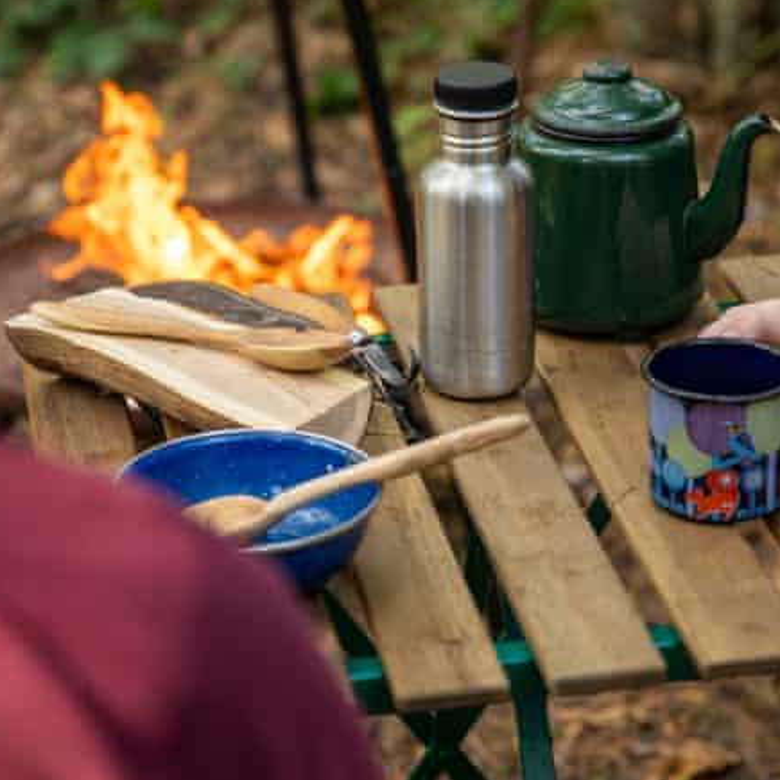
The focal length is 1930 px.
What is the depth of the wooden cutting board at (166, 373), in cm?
174.9
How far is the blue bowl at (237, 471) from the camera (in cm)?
159.1
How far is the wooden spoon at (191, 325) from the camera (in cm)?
182.1
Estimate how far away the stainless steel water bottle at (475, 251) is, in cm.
169.8
